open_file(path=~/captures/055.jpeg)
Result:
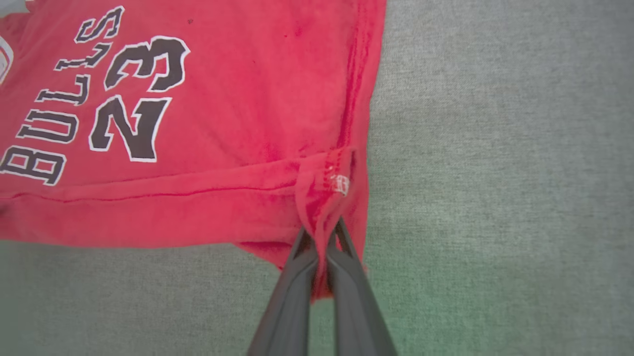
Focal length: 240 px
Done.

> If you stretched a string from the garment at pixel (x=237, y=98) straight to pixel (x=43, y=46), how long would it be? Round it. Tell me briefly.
About 23 centimetres, straight-line.
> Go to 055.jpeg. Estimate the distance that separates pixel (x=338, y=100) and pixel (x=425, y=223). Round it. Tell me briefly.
8 centimetres
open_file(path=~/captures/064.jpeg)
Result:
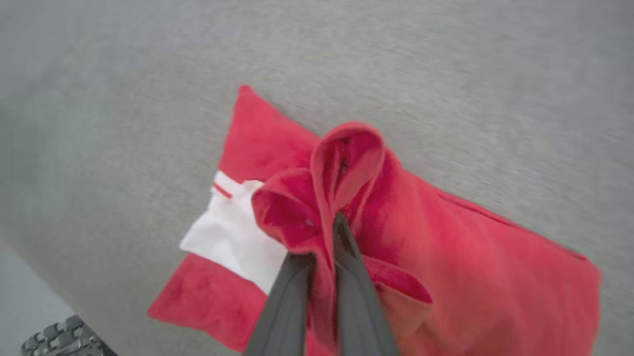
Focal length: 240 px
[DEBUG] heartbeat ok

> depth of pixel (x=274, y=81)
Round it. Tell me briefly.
I'd say 20 centimetres.
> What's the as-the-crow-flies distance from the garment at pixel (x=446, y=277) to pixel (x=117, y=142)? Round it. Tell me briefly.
It comes to 27 centimetres.
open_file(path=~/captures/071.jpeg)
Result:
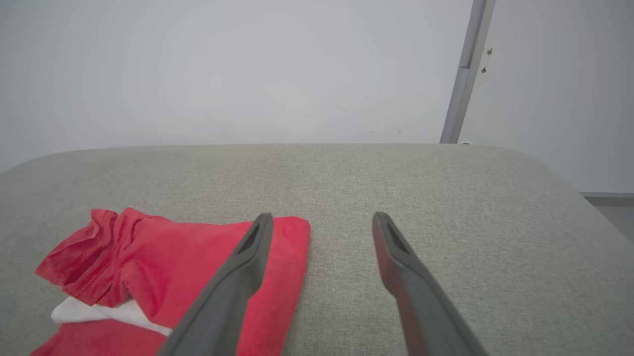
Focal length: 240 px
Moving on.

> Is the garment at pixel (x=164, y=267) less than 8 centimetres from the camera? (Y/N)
N
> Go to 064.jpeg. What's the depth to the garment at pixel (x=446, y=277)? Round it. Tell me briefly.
Its depth is about 13 centimetres.
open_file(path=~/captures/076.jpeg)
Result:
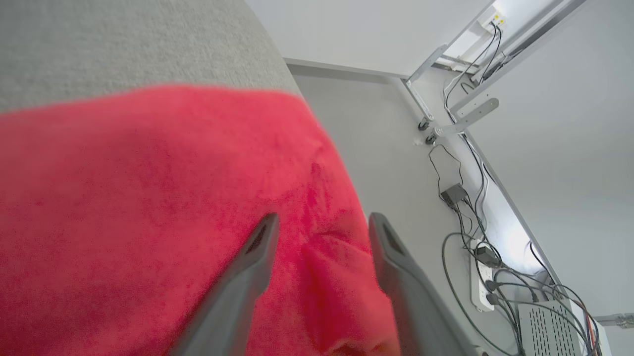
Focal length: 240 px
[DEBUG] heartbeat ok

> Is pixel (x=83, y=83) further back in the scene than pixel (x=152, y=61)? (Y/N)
N
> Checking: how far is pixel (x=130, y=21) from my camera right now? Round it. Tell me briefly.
About 19 centimetres from the camera.
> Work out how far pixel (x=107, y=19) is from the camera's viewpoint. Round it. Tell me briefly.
Pixel (x=107, y=19) sits about 18 centimetres away.
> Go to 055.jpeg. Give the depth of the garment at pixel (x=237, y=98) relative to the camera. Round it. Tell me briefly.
It's about 16 centimetres away.
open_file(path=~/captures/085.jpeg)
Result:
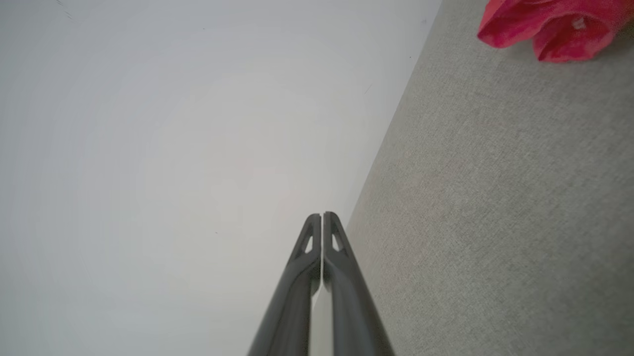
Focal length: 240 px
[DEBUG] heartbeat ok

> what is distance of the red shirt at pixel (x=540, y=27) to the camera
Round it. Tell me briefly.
Maybe 13 centimetres.
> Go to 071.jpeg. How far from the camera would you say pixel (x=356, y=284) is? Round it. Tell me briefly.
Around 22 centimetres.
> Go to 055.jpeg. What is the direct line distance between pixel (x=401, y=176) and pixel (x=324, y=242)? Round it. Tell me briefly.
About 7 centimetres apart.
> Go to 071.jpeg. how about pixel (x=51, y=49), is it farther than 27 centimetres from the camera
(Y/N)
Y
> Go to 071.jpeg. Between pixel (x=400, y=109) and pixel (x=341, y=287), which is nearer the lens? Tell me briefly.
Pixel (x=341, y=287), I think.
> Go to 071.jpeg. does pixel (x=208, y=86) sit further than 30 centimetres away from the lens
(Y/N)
Y
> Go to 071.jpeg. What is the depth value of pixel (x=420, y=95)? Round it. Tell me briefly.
It's roughly 56 centimetres from the lens.
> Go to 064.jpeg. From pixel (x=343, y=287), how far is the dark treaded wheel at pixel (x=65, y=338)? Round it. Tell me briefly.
The distance is about 27 centimetres.
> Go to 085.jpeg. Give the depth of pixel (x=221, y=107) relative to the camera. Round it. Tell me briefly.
Estimated at 48 centimetres.
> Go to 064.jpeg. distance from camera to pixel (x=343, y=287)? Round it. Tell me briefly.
7 centimetres.
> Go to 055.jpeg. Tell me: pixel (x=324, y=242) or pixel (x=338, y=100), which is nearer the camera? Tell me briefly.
That's pixel (x=324, y=242).
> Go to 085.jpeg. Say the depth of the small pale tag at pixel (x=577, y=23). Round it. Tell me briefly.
Close to 12 centimetres.
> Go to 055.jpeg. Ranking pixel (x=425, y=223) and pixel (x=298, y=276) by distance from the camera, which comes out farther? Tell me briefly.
The more distant is pixel (x=425, y=223).
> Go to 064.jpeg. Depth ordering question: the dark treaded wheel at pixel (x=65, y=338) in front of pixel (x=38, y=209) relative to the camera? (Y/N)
Y
